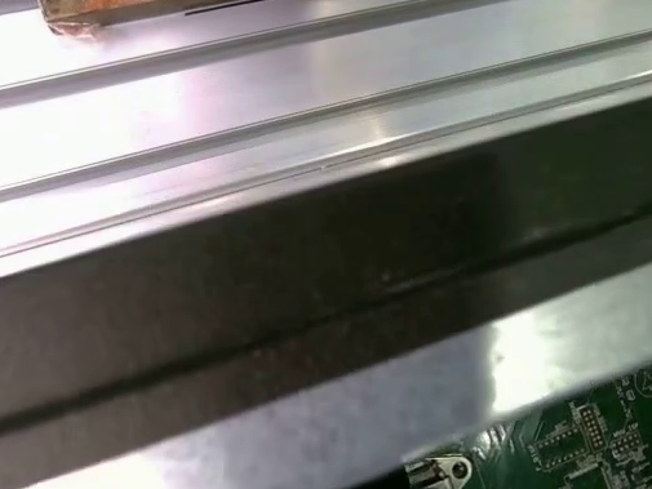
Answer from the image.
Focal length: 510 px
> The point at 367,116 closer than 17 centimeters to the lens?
no
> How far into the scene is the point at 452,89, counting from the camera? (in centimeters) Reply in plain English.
The depth of the point at 452,89 is 23.1 centimeters.
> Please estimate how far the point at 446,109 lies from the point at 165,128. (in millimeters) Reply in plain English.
distance from the point at 446,109 to the point at 165,128 is roughly 120 millimeters
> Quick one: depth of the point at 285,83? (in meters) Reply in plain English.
The distance between the lens and the point at 285,83 is 0.221 meters.
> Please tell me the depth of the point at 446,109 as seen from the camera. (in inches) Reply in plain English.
The point at 446,109 has a depth from the camera of 9.0 inches.
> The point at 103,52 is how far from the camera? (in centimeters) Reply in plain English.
The point at 103,52 is at a depth of 21.1 centimeters.
